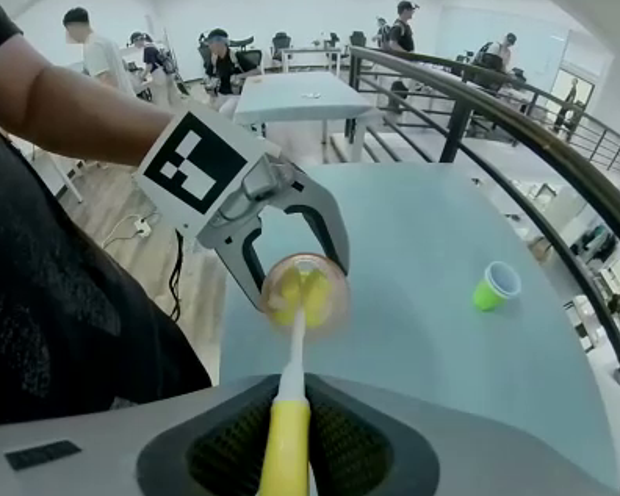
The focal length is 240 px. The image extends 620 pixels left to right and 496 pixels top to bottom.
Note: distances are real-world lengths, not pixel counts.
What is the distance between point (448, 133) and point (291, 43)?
5587mm

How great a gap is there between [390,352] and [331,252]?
26.6 centimetres

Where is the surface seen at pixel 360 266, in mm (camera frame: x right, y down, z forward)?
(110, 40, 502)

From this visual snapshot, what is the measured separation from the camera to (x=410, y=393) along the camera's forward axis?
0.338 meters

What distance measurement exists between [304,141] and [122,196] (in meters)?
2.109

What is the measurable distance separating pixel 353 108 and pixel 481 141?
2.656 metres

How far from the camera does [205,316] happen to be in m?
1.229

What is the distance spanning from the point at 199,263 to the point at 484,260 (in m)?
1.513

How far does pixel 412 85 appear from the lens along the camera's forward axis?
230.1 centimetres

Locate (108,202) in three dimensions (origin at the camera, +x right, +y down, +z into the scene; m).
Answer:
(-2.084, -0.504, 1.956)

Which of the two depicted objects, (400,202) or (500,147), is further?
(500,147)

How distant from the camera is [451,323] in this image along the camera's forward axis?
1.369ft

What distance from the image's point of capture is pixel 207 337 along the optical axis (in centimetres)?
115.3

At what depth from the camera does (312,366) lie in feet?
1.206

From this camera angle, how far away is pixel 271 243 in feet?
1.786

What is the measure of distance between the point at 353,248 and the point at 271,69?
6258 millimetres

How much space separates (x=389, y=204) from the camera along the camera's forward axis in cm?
64.2

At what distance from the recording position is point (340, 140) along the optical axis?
2.459m

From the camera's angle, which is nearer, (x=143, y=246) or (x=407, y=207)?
(x=407, y=207)

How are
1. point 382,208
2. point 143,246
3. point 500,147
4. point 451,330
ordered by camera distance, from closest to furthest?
point 451,330
point 382,208
point 143,246
point 500,147

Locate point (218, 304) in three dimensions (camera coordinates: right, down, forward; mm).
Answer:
(-533, 328, 1287)

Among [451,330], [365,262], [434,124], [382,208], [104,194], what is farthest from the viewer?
[104,194]

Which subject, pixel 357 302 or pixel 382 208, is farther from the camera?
pixel 382 208
